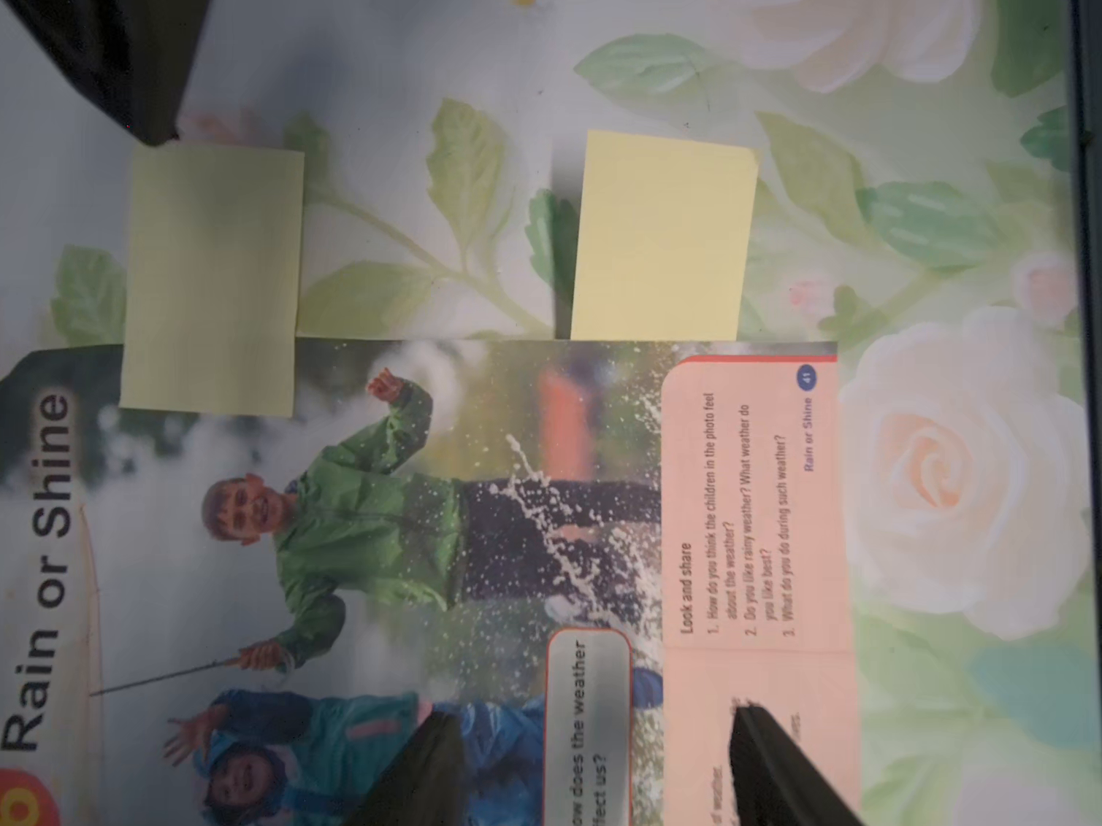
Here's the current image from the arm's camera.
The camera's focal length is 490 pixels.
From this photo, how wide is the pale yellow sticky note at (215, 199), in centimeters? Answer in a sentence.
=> Width-wise, the pale yellow sticky note at (215, 199) comes in at 5.7 centimeters.
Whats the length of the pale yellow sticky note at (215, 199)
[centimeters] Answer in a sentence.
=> Based on the photo, the length of the pale yellow sticky note at (215, 199) is estimated at 8.8 centimeters.
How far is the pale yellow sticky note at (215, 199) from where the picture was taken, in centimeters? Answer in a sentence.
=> The distance from the camera to the pale yellow sticky note at (215, 199) comes out to 16.8 centimeters.
